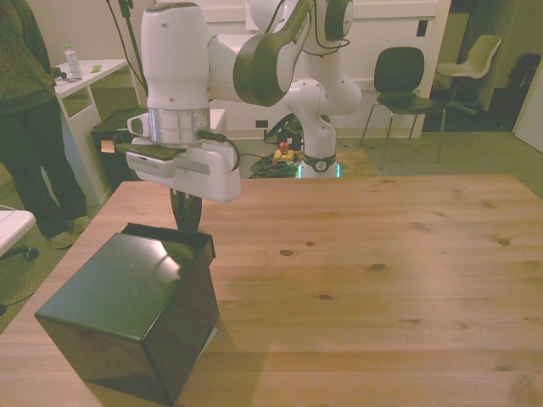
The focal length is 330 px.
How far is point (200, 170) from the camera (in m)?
0.47
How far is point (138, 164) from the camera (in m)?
0.54
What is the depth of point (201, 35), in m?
0.43
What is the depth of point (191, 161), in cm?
47.4
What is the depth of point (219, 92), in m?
0.50
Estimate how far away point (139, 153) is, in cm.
52.9
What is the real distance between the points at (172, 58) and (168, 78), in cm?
2.5
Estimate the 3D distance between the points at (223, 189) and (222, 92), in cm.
15.2
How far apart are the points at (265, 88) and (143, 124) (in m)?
0.18
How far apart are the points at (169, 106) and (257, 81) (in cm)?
12.2
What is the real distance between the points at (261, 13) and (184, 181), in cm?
35.2
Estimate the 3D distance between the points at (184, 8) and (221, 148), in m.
0.17
